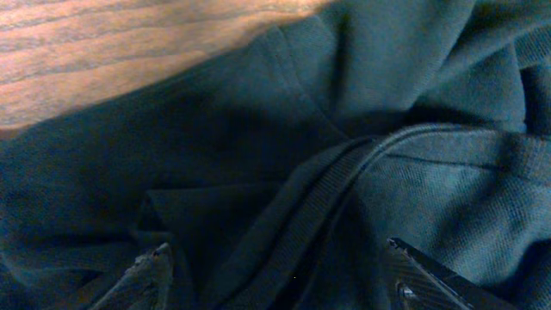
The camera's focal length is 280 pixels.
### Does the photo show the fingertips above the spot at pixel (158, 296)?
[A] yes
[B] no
[A]

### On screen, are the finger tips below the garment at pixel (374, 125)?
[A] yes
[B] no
[A]

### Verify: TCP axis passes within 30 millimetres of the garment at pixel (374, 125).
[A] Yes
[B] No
[B]

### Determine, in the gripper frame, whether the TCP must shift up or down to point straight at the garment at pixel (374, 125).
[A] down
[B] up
[B]

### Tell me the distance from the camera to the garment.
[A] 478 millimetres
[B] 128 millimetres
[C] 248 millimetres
[B]

